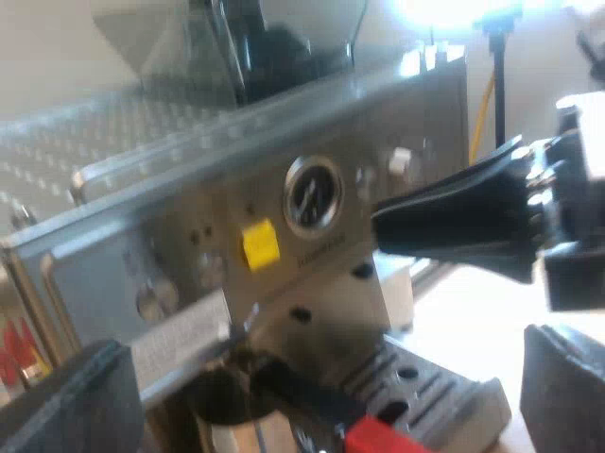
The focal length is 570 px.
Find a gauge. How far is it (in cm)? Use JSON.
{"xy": [314, 184], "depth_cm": 31.8}
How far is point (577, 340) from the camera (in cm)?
10.3
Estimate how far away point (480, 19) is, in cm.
95.9
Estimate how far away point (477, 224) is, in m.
0.209
